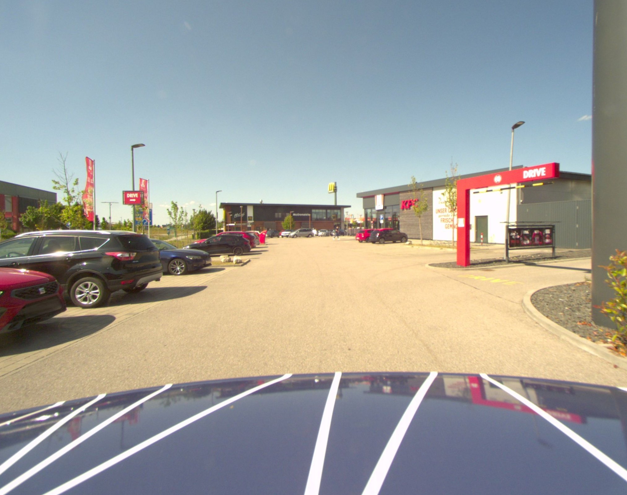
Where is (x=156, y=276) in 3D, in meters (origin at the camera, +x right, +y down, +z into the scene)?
(-3.98, 0.72, 7.71)

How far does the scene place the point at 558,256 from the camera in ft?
43.3

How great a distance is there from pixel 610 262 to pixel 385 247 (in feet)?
64.8

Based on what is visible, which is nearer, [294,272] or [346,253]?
[294,272]

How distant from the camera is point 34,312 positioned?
4743mm

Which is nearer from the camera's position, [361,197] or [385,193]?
[385,193]

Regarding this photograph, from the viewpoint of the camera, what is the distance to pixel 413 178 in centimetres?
2167

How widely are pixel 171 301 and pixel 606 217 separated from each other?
29.8ft

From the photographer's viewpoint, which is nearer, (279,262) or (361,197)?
(279,262)

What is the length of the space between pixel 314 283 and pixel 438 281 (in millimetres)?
3857

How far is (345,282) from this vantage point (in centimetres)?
900

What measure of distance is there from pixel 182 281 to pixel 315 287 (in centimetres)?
518

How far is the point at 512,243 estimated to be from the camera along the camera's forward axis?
428 inches

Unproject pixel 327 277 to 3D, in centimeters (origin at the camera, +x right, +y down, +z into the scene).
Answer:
(53, 105, 1010)

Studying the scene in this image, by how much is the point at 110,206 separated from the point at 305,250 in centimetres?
4780

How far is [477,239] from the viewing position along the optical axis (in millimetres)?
22799

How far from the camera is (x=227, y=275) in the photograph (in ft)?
38.4

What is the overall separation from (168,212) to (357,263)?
77.1 ft

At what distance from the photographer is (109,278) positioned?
655 cm

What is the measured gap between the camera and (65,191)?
1629 centimetres

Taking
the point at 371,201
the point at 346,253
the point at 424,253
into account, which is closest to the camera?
the point at 424,253

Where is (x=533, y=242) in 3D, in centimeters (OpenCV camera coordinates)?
(937, -22, 1119)

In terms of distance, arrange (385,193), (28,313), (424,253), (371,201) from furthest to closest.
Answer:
(371,201)
(385,193)
(424,253)
(28,313)
